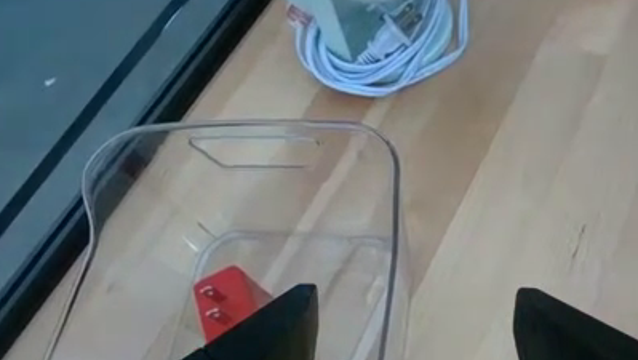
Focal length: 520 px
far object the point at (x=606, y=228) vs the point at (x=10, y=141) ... point at (x=10, y=141)
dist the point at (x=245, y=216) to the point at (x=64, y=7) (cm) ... 219
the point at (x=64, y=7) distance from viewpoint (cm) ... 221
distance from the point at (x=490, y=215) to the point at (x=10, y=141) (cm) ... 194
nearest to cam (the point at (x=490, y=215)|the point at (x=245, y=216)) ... point at (x=490, y=215)
